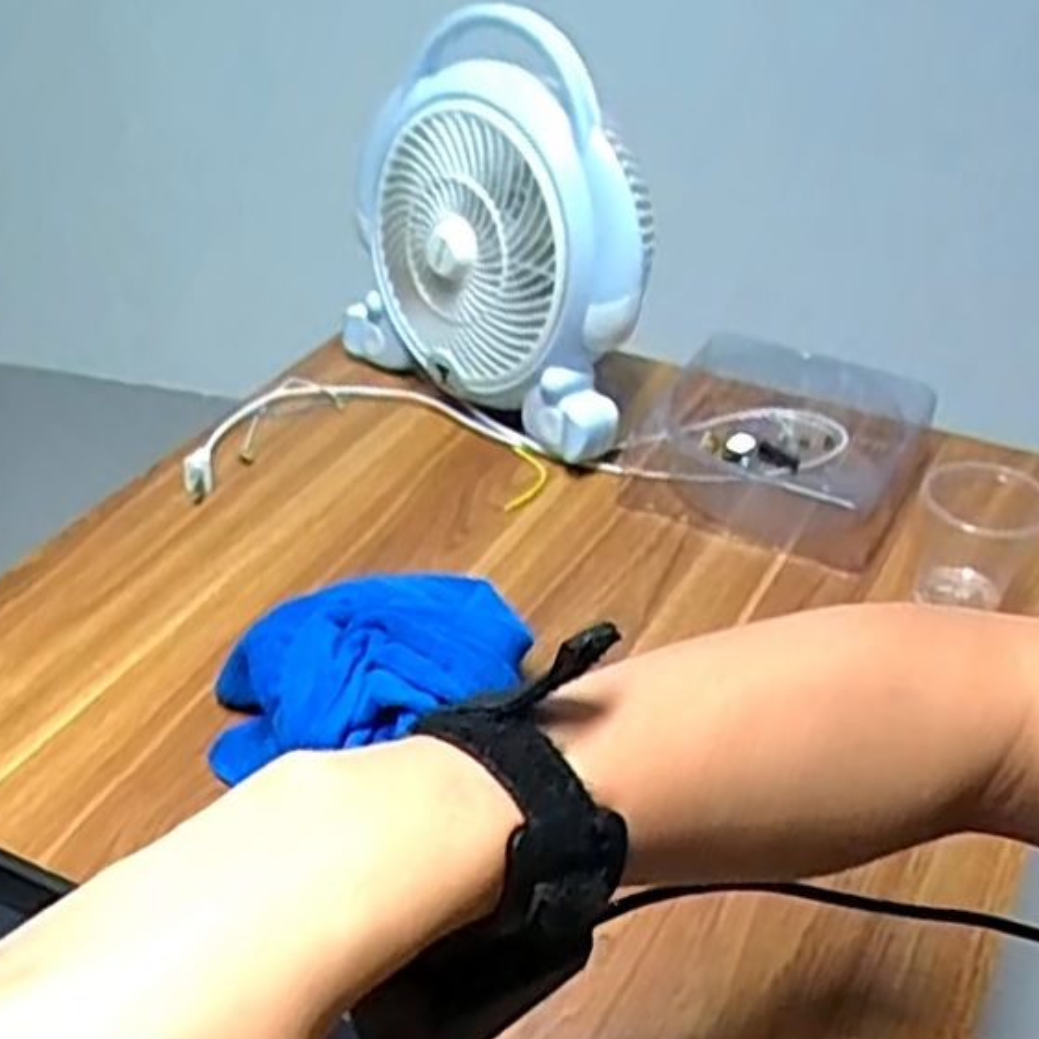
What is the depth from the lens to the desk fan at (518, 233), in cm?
82.8
